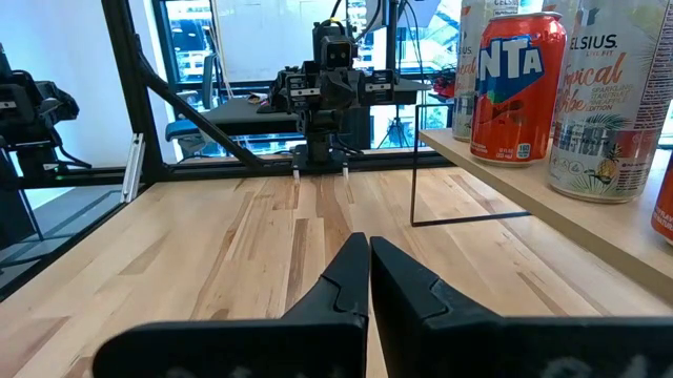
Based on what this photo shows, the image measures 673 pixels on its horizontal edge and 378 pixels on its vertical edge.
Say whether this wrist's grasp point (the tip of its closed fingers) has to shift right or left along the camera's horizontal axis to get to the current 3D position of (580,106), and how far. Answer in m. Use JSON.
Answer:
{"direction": "right", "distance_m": 0.142}

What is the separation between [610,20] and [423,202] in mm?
426

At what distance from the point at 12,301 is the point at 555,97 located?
59.0cm

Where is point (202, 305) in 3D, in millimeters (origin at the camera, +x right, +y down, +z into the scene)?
(-150, 125, 364)

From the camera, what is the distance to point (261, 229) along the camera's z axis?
1.717 feet

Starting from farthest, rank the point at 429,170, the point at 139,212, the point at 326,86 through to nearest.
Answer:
the point at 429,170 > the point at 139,212 > the point at 326,86

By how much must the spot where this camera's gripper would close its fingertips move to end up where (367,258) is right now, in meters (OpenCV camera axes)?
(-0.004, -0.001, -0.024)

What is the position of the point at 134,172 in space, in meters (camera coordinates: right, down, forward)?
(-0.417, -0.033, 0.678)

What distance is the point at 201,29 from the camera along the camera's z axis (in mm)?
3297

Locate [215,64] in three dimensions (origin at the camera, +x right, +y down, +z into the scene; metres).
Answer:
(-1.237, -1.214, 3.304)

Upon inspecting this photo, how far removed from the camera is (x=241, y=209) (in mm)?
599

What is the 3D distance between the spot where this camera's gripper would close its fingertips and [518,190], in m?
0.190

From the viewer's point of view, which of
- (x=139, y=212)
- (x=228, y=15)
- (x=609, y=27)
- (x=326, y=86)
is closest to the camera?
(x=609, y=27)

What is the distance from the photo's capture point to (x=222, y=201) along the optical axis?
2.094ft

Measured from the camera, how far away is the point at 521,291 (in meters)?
0.368

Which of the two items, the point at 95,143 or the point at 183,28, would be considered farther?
the point at 183,28

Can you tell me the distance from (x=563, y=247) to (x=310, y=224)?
0.354m

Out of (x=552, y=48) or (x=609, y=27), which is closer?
(x=609, y=27)

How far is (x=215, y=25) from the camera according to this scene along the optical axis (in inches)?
125.27

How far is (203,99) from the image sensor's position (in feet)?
10.953

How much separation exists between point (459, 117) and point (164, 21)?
3.757 m

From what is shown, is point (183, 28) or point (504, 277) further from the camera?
point (183, 28)

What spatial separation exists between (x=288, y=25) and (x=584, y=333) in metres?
3.529

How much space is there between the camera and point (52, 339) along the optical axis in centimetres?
32.3

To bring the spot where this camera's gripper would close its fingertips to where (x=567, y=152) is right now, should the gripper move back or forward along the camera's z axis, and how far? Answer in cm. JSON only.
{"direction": "forward", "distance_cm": 12.1}

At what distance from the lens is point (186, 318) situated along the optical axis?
346 millimetres

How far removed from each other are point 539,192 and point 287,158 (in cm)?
64.1
